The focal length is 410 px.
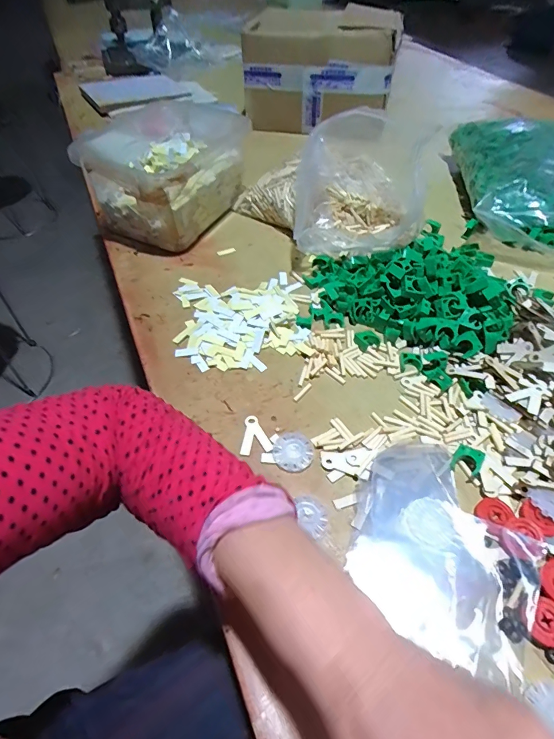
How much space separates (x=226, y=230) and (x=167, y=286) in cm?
15.4

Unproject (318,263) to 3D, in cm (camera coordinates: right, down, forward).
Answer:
(5.8, -14.9, 57.0)

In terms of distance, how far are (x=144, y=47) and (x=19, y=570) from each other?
4.377 feet

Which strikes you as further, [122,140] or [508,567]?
[122,140]

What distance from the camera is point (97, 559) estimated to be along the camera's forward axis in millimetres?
973

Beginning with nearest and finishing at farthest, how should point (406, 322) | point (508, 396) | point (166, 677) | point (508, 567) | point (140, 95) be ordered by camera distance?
point (508, 567)
point (166, 677)
point (508, 396)
point (406, 322)
point (140, 95)

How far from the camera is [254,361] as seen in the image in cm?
47.4

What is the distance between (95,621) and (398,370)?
0.894m

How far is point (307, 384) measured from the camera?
0.454m

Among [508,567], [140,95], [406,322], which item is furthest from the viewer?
[140,95]

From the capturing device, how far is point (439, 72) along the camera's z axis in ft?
3.905

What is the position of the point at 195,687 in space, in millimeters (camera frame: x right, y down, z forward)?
(-71, 277, 356)

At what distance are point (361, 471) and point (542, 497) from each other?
0.518 feet

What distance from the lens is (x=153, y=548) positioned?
992 mm

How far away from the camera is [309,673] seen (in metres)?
0.186

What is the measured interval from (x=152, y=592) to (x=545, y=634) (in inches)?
34.29

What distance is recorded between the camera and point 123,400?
0.988 feet

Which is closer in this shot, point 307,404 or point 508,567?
point 508,567

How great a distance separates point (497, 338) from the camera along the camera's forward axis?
1.499 ft

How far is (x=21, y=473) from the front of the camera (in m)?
0.216

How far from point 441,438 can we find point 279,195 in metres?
0.418

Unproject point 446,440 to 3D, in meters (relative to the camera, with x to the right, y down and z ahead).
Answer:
(0.169, 0.071, 0.406)
